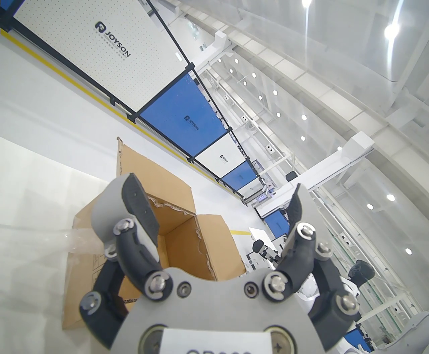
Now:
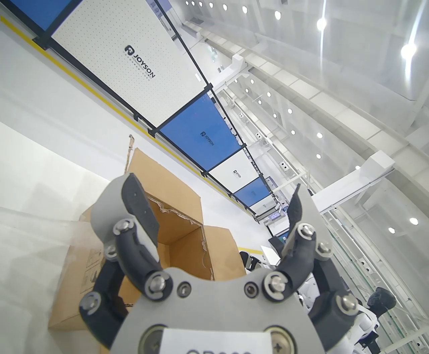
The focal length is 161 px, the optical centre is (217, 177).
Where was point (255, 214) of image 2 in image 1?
[243, 197]
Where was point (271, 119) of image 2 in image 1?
[256, 102]
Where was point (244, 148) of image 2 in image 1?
[230, 132]
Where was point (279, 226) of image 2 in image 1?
[266, 207]
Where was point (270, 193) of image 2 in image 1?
[257, 177]
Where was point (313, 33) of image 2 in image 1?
[299, 10]
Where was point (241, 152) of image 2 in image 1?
[227, 136]
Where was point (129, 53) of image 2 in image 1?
[100, 30]
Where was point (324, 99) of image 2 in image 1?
[308, 80]
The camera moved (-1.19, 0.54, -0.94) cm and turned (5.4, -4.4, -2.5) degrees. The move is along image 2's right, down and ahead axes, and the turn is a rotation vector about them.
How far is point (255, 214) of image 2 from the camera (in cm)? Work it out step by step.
Same point in image 1: (243, 197)
Lens distortion: small
With the camera's turn undone = (243, 197) rotated by (-5.4, 4.4, 2.5) degrees = (255, 215)
Parallax in y = 215 - 214 = 1 px, too small to triangulate
Depth ≈ 649.0 cm
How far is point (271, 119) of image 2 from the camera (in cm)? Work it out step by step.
Same point in image 1: (256, 102)
Lens distortion: small
With the camera's turn undone = (256, 102) rotated by (-5.4, 4.4, 2.5) degrees = (270, 120)
Parallax in x = 270 - 271 = -1 px, too small to triangulate
Depth ≈ 988.5 cm
